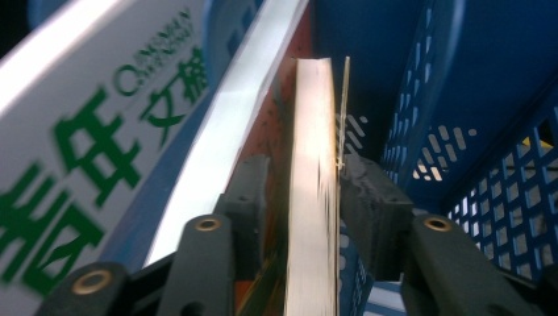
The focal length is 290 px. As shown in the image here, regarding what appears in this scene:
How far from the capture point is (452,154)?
0.246 m

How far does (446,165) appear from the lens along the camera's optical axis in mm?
261

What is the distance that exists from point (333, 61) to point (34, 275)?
7.70 inches

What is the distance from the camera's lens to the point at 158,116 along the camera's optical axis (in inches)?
6.42

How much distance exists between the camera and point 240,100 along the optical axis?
0.114 metres

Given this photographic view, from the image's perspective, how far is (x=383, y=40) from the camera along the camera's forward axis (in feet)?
0.563

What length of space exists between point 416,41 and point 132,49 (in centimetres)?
14.6

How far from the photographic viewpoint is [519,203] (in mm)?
178

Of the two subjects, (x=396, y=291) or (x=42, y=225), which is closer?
(x=42, y=225)

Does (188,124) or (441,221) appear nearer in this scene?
(441,221)

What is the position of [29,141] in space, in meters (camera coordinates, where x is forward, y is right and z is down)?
(0.106, -0.093, -0.006)

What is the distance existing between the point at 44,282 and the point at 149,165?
0.231 feet

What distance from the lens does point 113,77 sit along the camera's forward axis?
13.3 cm

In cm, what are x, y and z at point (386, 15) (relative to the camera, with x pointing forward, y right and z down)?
(15.9, 6.0, -8.0)

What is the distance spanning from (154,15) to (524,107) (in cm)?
22.9

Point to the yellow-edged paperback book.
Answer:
(315, 183)

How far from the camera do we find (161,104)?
0.534 ft

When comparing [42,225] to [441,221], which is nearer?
[441,221]
